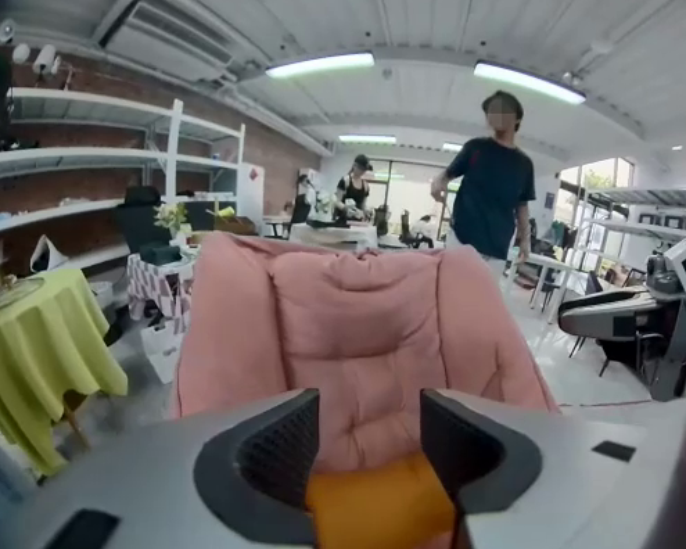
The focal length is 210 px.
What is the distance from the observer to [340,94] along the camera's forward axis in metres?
2.802

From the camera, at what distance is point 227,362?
0.250m

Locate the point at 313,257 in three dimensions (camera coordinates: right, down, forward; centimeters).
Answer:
(-5.3, -3.2, 38.4)

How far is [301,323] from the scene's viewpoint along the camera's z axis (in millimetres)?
361

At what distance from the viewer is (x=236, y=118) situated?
2.699 m

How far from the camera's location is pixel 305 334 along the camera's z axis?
361mm

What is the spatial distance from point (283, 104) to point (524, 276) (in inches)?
226.16

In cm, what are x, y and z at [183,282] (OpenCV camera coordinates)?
(-72.8, 2.5, 85.7)

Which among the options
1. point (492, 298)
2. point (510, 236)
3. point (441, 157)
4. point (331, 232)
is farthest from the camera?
point (441, 157)

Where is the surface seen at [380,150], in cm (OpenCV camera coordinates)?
(81.0, -292.9, 450.6)

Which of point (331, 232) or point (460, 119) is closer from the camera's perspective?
point (331, 232)

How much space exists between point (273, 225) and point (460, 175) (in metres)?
2.886

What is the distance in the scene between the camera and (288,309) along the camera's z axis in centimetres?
36.3

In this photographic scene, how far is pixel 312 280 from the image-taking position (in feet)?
1.209

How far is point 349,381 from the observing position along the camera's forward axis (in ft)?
1.222

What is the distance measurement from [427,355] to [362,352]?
5.86 inches

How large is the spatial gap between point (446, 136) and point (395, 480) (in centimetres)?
468.8

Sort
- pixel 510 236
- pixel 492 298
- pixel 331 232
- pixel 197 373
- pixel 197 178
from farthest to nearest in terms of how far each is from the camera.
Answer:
1. pixel 197 178
2. pixel 331 232
3. pixel 510 236
4. pixel 492 298
5. pixel 197 373

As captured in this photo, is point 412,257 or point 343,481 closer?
point 343,481

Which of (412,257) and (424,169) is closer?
(412,257)

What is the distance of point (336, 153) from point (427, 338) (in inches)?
208.54

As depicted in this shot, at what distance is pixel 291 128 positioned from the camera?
3462mm

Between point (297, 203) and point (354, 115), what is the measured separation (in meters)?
2.103
